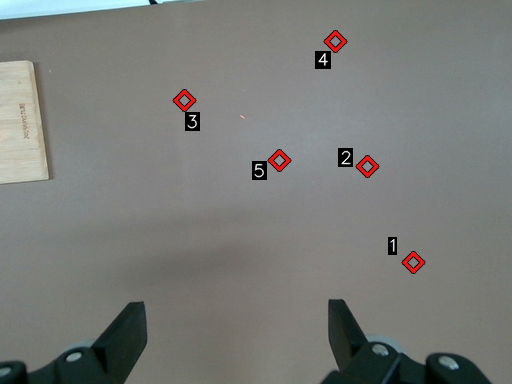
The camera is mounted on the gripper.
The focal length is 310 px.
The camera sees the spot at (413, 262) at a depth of 25 inches.
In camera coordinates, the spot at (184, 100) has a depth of 25 inches.
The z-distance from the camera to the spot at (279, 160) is 25 inches.
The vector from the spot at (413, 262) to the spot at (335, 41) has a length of 19 inches.
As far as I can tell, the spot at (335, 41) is 24 inches from the camera.
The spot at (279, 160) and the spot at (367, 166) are 7 inches apart.
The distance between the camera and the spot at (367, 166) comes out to 25 inches.
